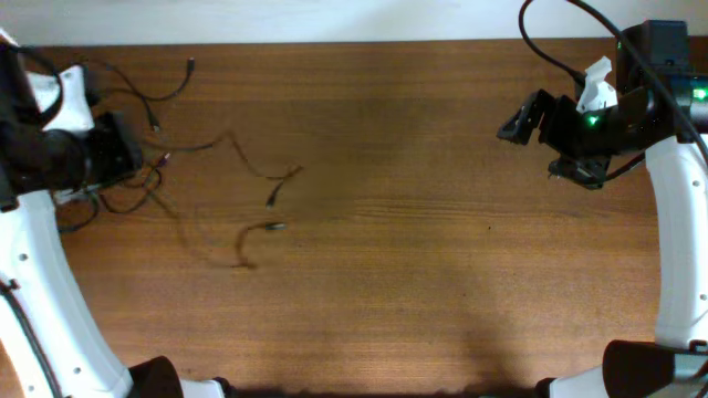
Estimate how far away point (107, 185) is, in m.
0.533
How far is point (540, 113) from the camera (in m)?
0.607
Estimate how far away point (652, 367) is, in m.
0.418
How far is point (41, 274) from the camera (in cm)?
36.6
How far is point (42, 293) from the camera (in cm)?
36.6
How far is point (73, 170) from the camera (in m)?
0.468
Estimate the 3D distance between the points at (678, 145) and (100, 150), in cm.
53.2
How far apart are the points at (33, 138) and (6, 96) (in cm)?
4.5
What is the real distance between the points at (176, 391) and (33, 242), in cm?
20.4
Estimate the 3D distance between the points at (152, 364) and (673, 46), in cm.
58.2
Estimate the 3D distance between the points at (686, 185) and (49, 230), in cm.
51.3
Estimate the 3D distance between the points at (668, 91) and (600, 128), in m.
0.122
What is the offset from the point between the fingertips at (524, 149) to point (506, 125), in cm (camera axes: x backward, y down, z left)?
3.2, -2.9, 3.5
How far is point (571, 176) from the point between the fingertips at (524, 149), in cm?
7.0
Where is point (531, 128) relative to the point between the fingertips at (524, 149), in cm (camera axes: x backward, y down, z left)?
8.7, -1.7, 2.1
